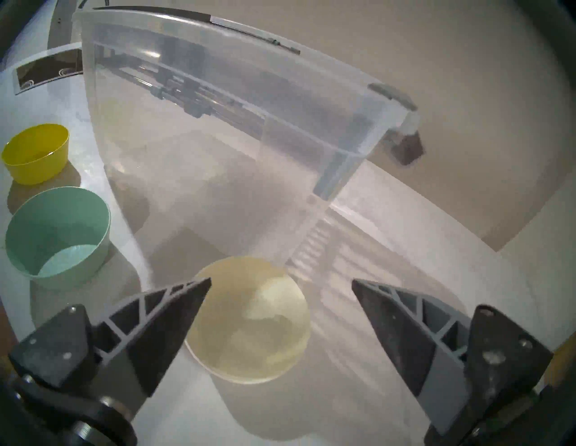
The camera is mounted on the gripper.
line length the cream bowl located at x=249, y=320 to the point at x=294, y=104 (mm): 211
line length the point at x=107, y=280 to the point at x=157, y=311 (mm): 200
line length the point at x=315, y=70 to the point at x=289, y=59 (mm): 15
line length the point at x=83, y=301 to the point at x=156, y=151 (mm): 172
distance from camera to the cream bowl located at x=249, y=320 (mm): 231
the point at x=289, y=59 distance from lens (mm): 107
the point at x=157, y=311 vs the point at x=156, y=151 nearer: point at x=157, y=311
